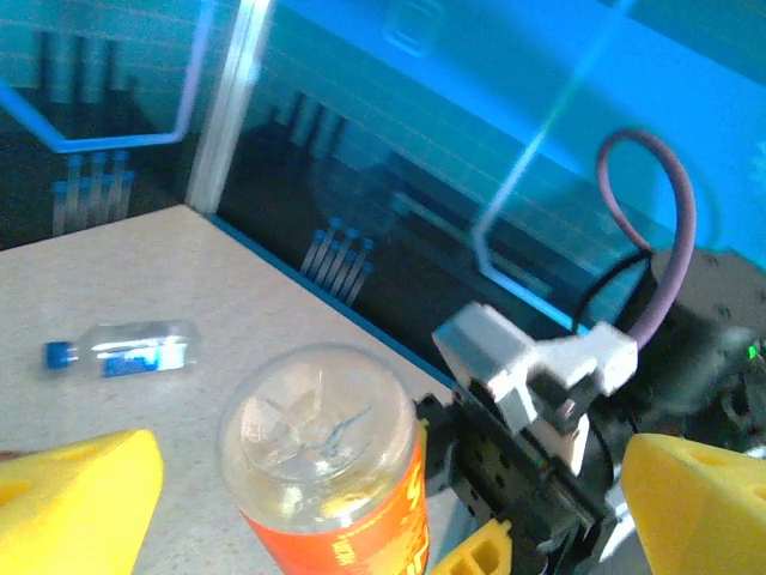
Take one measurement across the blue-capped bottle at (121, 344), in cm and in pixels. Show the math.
True size ≈ 5.9 cm
Edge pixels: (120, 324), (124, 375)
Size in pixels = sqrt((124 - 120)^2 + (375 - 324)^2) = 51 px
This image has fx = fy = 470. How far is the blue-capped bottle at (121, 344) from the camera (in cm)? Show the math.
Depth = focal length * true size / size in pixels = 470 * 5.9 / 51 = 54.4 cm
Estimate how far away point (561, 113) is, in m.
0.640
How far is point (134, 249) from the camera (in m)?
0.751
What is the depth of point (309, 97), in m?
0.781
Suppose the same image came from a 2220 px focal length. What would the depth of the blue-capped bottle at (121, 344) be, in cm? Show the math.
Depth = focal length * true size / size in pixels = 2220 * 5.9 / 51 = 256.8 cm
